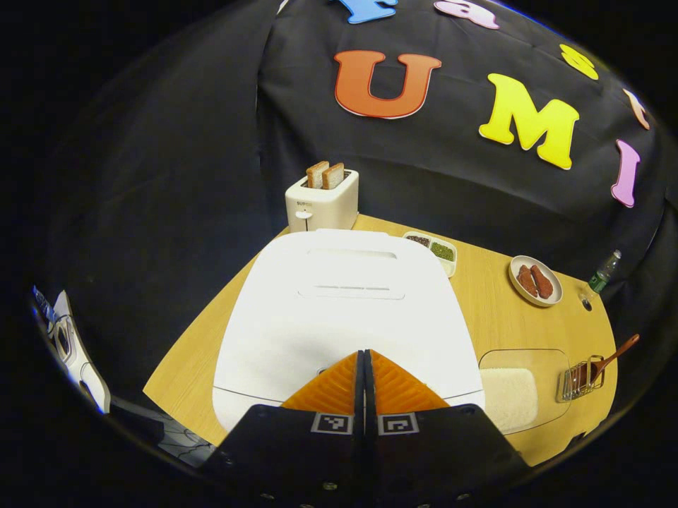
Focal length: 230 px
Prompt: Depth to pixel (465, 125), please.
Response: 45.7 centimetres

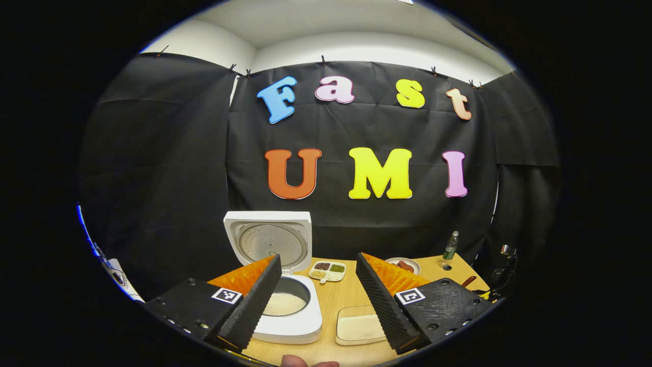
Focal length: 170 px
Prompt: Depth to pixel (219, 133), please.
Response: 75.0 centimetres

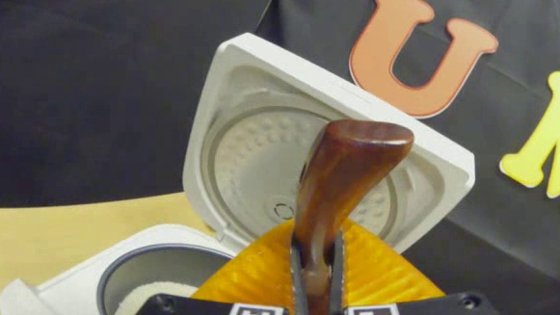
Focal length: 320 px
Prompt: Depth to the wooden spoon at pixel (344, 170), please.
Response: 9.3 centimetres

